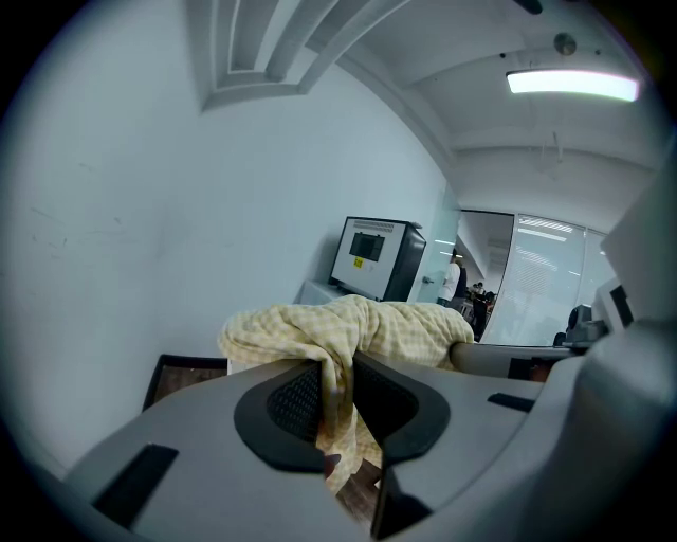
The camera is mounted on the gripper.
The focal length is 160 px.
Find the real distance, not the image one, between the spot at pixel column 392, row 239 and the spot at pixel column 387, row 327. Report lengths in inches. Answer: 29.1
How far is the spot at pixel column 392, row 239 from me, looking through this camera, in inches? Answer: 30.4
Camera-to-spot at pixel column 428, row 292 range, in inches? Answer: 82.7
What's the range from the camera to the spot at pixel column 387, row 166, in inches? Answer: 49.0
Which has the larger distance to the camera, the spot at pixel column 259, row 337 or the spot at pixel column 482, row 272? Answer: spot at pixel column 482, row 272
